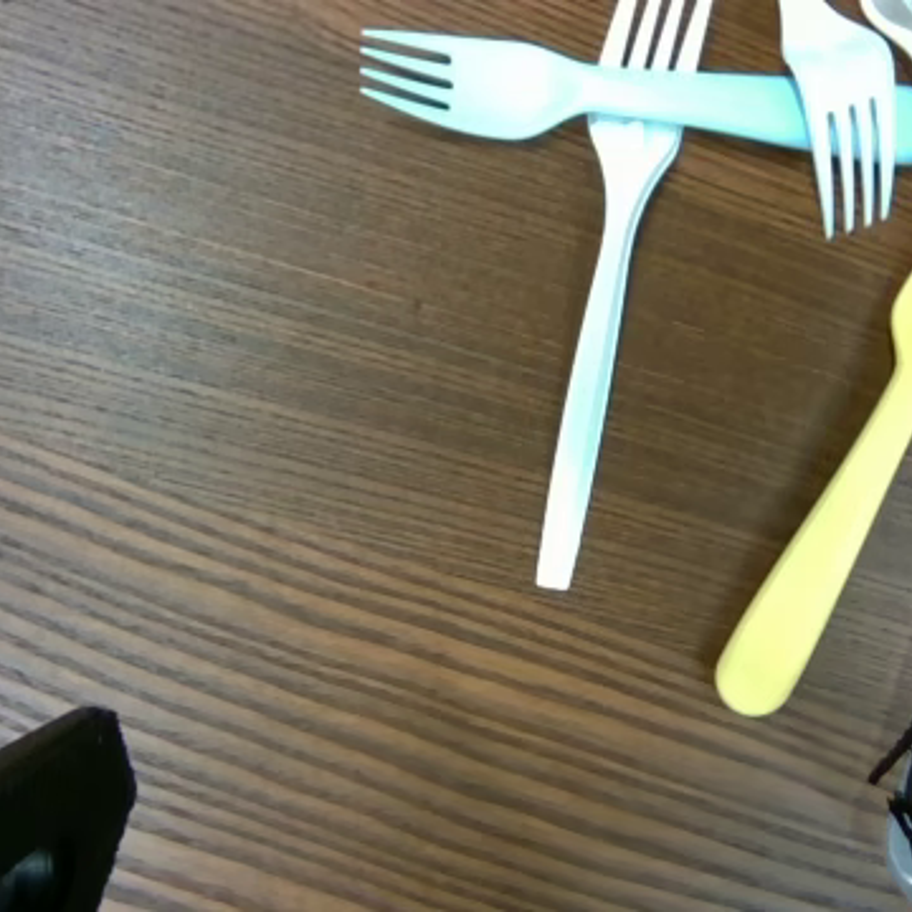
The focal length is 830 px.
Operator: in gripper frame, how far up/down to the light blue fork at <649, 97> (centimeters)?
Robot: 6.3 centimeters up.
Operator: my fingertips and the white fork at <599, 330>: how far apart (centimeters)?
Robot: Approximately 14.2 centimeters.
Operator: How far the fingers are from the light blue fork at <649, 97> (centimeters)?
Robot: Approximately 17.6 centimeters.
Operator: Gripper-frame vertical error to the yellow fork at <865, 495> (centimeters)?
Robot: 3.5 centimeters down.
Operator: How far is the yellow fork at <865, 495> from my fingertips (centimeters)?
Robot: Approximately 15.9 centimeters.
